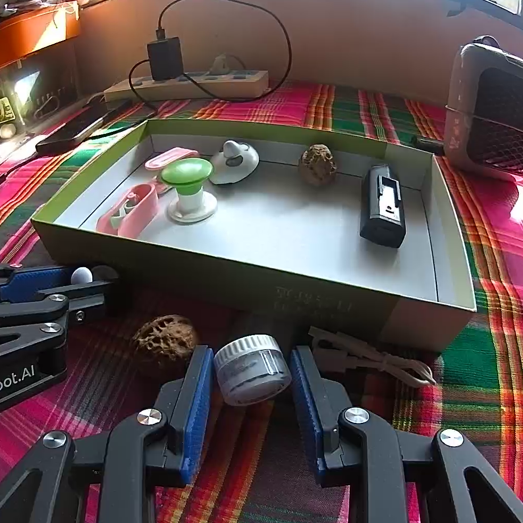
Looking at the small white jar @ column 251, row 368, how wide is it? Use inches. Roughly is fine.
1in
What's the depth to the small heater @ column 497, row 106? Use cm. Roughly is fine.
19cm
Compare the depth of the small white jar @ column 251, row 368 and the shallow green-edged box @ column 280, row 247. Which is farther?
the shallow green-edged box
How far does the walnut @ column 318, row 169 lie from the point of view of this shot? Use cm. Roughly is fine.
20cm
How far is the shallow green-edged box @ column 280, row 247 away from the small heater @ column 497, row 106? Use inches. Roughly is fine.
9in
